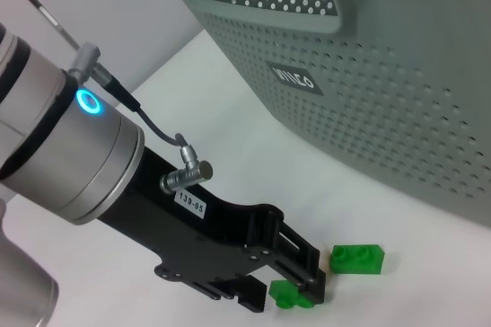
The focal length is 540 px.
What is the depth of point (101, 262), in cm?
51.2
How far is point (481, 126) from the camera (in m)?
0.23
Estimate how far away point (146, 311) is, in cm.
42.8
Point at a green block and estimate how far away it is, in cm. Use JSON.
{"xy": [350, 259], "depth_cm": 33.9}
